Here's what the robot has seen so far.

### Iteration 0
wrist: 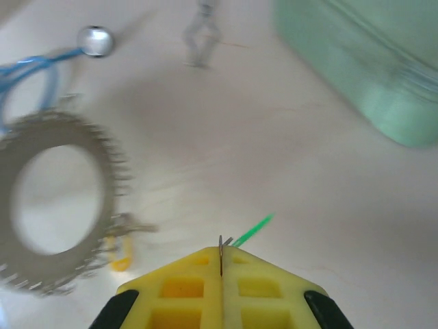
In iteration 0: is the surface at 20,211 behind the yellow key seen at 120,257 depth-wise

yes


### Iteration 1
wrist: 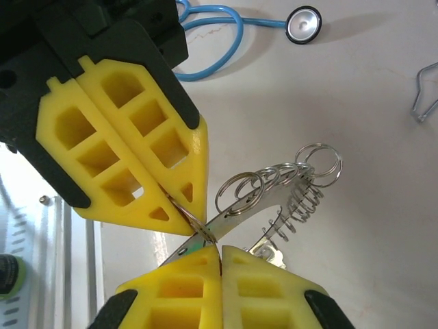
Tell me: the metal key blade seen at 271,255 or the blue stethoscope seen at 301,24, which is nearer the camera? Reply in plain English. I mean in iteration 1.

When the metal key blade seen at 271,255 and the blue stethoscope seen at 301,24 are compared by distance to the camera, the closer is the metal key blade.

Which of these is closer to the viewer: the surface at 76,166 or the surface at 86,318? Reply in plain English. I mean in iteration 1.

Of the surface at 76,166 and the surface at 86,318, the lower depth value goes to the surface at 76,166.

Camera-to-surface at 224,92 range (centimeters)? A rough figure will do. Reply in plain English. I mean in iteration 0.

The camera is separated from the surface at 224,92 by 33 cm.

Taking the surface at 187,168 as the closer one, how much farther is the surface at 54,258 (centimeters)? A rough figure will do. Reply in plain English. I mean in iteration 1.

Measured from the camera, the surface at 54,258 sits behind the surface at 187,168 by 21 cm.

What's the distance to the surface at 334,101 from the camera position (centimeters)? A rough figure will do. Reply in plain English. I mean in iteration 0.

The distance from the camera to the surface at 334,101 is 29 cm.

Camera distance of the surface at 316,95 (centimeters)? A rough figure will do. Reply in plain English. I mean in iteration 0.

The range from the camera to the surface at 316,95 is 29 cm.

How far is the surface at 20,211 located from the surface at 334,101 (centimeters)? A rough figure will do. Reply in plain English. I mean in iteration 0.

From the surface at 20,211 to the surface at 334,101 it is 40 cm.

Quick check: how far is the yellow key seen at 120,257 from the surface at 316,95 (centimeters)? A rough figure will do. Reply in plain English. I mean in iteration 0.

The vector from the yellow key seen at 120,257 to the surface at 316,95 has a length of 27 cm.

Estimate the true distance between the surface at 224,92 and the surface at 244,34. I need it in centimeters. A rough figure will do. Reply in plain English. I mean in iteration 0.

Taking depth into account, the surface at 224,92 and the surface at 244,34 are 9 cm apart.

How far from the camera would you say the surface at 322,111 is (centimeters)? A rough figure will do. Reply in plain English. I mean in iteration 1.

From where the picture was taken, the surface at 322,111 is about 30 cm away.

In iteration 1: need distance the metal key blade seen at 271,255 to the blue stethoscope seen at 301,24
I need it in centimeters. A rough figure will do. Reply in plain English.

Straight-line distance, the metal key blade seen at 271,255 to the blue stethoscope seen at 301,24: 29 cm.

